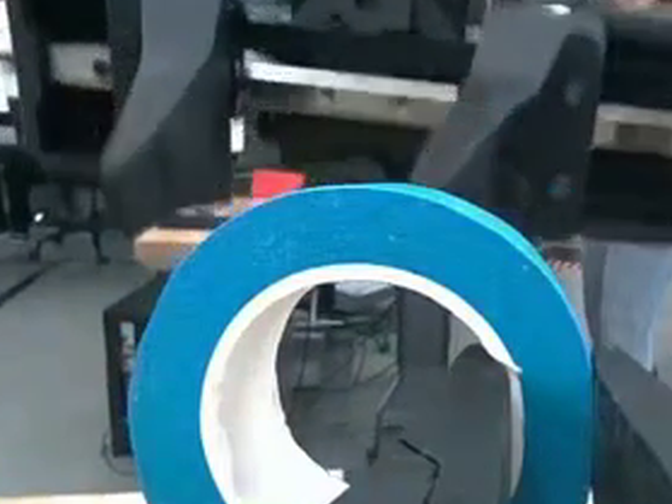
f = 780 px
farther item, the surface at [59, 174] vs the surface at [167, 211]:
surface at [59, 174]
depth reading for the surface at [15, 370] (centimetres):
337.2
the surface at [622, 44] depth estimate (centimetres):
18.4
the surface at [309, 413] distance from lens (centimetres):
274.0
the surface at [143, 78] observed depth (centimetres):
17.6
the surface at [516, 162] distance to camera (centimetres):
17.6
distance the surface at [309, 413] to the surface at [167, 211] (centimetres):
263.4
